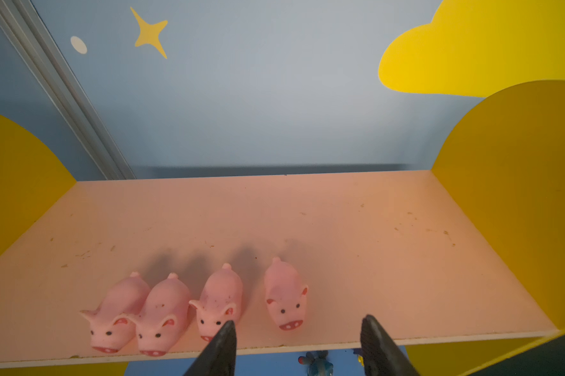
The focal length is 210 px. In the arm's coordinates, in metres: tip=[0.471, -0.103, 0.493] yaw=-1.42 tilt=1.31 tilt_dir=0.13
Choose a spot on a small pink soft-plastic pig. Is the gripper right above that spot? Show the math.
Small pink soft-plastic pig: at (113, 330)
Going straight down, the gripper lands at: (292, 370)
Error right in the picture ≈ -0.124 m
Error up in the picture ≈ 0.018 m
Picture right, in the arm's axes = (cos(yaw), sin(yaw)) = (cos(-1.42), sin(-1.42)) = (0.150, -0.989)
Picture up, in the arm's axes = (-sin(yaw), cos(yaw)) = (0.989, 0.150)
Move = error right × picture right + error up × picture up = -0.124 × (0.150, -0.989) + 0.018 × (0.989, 0.150) = (-0.001, 0.125) m
Target = tip + move = (0.471, -0.103) + (-0.001, 0.125) = (0.470, 0.022) m
Length of the move = √((-0.001)² + 0.125²) = 0.125 m
Lined up (within 0.02 m)? 0.125 ≥ 0.02, so no
